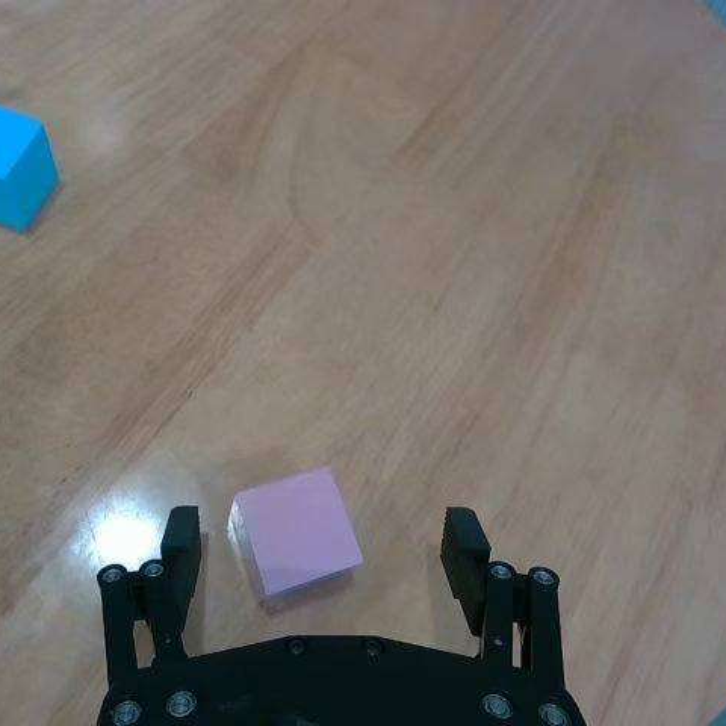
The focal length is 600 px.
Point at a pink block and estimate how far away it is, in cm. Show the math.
Pixel: (297, 533)
Edge pixels: (272, 481), (310, 584)
Size in the image = √((310 − 272)² + (584 − 481)²) = 110 px
True size ≈ 3.0 cm
Depth = focal length × true size / size in the image = 600 × 3.0 / 110 = 16.4 cm
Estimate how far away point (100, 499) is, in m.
0.195
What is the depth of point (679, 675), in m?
0.196
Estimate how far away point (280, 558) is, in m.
0.166
